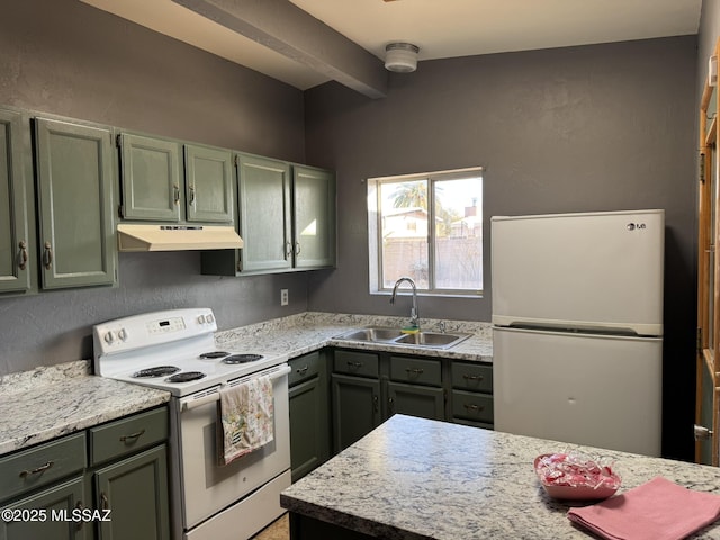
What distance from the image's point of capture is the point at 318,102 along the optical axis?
159 inches

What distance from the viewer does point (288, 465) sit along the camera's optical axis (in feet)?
9.49

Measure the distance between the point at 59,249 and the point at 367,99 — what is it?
2449mm

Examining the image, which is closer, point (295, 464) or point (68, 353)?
point (68, 353)

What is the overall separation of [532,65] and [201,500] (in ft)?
10.2

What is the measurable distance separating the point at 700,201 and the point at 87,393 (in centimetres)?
285

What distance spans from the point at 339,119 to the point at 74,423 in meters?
2.84

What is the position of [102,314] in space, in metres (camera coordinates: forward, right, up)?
(2.65, -1.32, -0.23)

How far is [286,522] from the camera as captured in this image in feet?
9.23

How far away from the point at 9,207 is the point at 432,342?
2564mm

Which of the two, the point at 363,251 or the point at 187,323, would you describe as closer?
the point at 187,323

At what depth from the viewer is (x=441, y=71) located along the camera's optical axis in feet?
11.7

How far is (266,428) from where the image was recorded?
2.65m

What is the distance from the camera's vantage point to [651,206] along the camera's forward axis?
3.01 metres

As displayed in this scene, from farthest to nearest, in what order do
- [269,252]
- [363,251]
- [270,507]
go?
[363,251] > [269,252] > [270,507]

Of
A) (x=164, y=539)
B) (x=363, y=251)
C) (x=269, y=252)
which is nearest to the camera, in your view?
(x=164, y=539)

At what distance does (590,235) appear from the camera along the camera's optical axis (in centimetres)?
249

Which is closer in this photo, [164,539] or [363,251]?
[164,539]

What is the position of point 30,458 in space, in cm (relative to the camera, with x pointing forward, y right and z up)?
(176, -112, -64)

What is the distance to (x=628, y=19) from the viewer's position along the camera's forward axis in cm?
277

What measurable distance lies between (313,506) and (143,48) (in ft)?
8.68

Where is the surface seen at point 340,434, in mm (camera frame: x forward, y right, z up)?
(3416, -130, -1089)

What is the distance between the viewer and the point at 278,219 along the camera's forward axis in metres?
3.39
